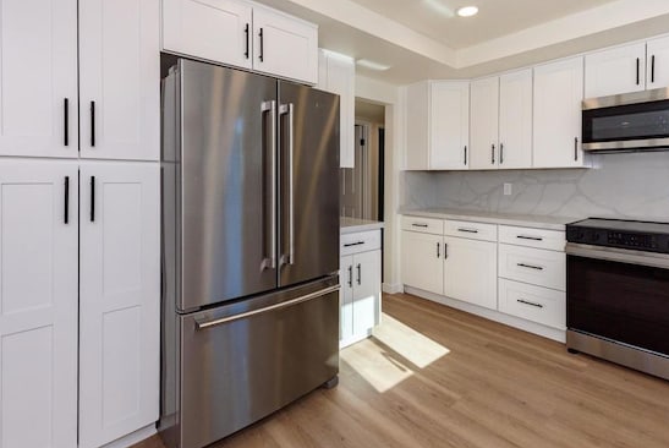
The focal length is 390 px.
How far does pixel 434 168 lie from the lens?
391cm

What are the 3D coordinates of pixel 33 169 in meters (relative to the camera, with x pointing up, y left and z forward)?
(0.21, 1.17, 1.56)

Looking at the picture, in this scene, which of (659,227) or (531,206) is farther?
(531,206)

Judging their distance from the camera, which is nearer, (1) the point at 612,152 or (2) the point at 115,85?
(2) the point at 115,85

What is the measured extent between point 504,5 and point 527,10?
203mm

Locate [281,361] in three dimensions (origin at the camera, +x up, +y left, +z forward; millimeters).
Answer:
(-723, 273, 2054)

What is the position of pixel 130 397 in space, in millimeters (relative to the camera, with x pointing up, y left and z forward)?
(-805, 947, 1851)

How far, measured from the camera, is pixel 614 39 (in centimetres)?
267

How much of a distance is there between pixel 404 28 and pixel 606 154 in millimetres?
1955

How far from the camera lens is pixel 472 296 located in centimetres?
358

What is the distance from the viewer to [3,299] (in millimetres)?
1520

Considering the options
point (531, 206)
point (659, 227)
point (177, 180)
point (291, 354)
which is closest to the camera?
point (177, 180)

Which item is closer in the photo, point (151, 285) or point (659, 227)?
point (151, 285)

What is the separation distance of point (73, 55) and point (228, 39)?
0.74 m

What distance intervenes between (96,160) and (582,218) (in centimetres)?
357

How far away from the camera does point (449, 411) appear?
2117 mm

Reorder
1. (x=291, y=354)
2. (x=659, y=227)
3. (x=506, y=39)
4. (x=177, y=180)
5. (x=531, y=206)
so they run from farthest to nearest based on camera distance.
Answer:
(x=531, y=206)
(x=506, y=39)
(x=659, y=227)
(x=291, y=354)
(x=177, y=180)

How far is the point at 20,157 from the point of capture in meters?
1.53

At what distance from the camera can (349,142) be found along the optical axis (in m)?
3.12

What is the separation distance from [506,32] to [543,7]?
0.44 m

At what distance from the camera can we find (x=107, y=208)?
1.74 metres

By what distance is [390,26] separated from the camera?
111 inches

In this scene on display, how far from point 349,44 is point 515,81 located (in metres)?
1.60
